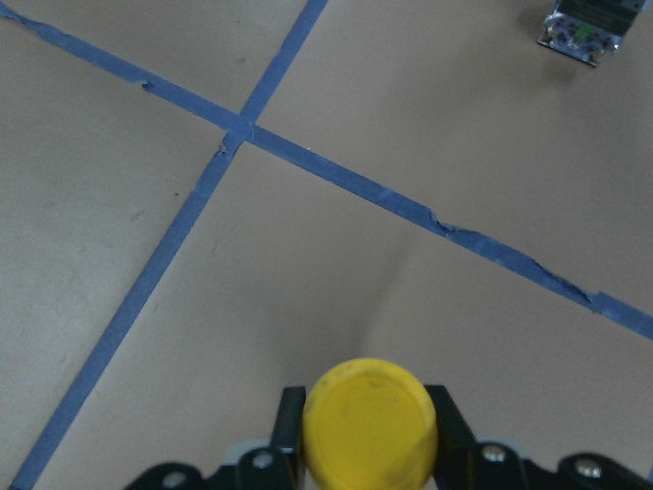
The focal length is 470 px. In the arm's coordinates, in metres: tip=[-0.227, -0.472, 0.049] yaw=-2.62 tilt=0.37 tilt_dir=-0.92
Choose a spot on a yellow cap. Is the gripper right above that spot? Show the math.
Yellow cap: pixel (369, 421)
Where the gripper would land: (364, 419)
Error right in the image ~ 0.001 m
Error up in the image ~ 0.003 m
Image right, in the arm's axes = (cos(yaw), sin(yaw)) = (cos(-2.62), sin(-2.62)) = (-0.867, -0.498)
Image up, in the arm's axes = (-sin(yaw), cos(yaw)) = (0.498, -0.867)
Move = error right * image right + error up * image up = 0.001 * (-0.867, -0.498) + 0.003 * (0.498, -0.867) = (0.001, -0.003) m
New position = tip + move = (-0.227, -0.472) + (0.001, -0.003) = (-0.226, -0.475) m
Length of the move = sqrt(0.001**2 + (-0.003)**2) = 0.003 m
Lined up (within 0.02 m)? 0.003 < 0.02, so yes
